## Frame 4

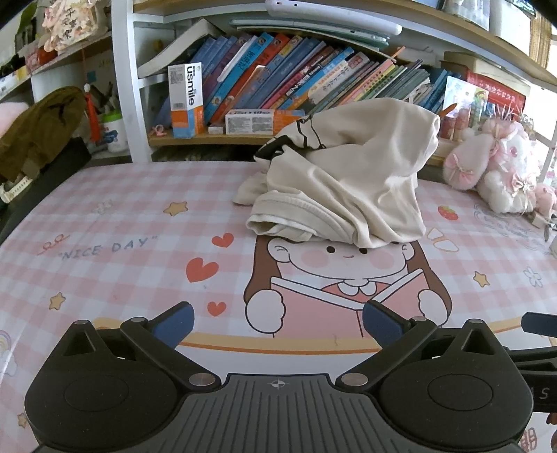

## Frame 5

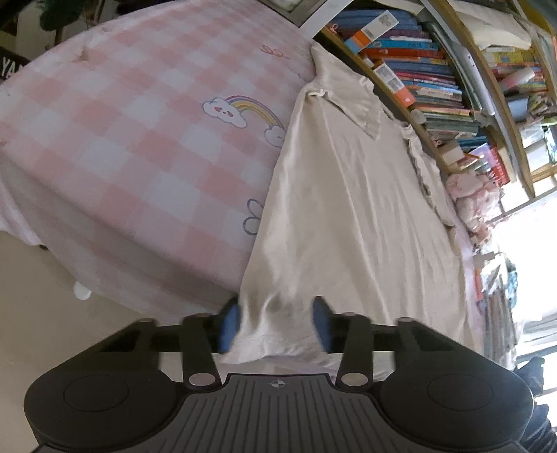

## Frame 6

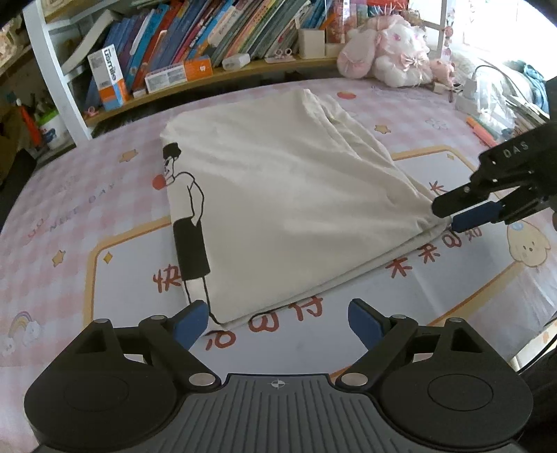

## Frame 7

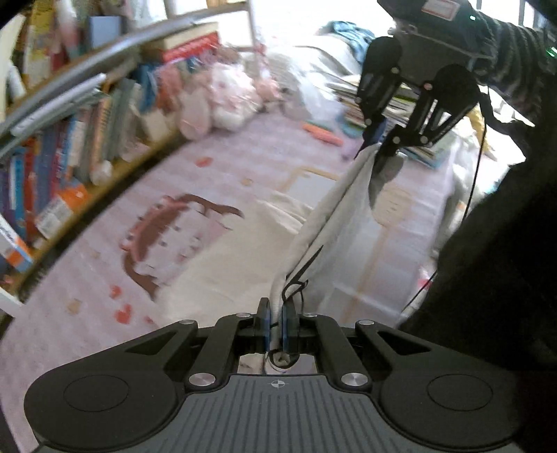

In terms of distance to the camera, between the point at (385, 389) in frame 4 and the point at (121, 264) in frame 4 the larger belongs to the point at (121, 264) in frame 4.
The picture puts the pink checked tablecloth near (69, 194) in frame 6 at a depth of 32.0 centimeters.
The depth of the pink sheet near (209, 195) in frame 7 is 46.9 centimeters.
